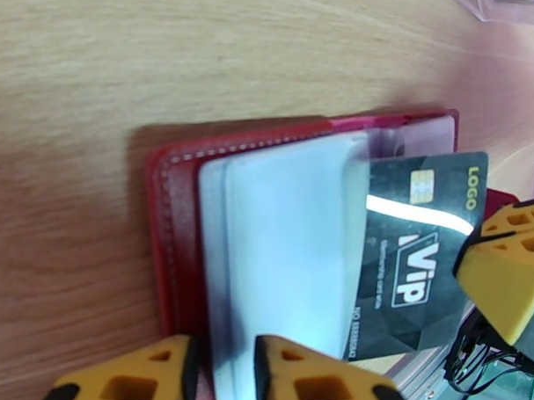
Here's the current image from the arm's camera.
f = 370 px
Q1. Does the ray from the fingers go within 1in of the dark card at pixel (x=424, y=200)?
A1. nope

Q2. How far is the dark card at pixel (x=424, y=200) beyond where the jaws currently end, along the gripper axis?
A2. The dark card at pixel (x=424, y=200): 32mm.

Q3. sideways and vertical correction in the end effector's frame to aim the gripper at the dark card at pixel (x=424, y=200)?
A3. Go 65mm right and 25mm up.

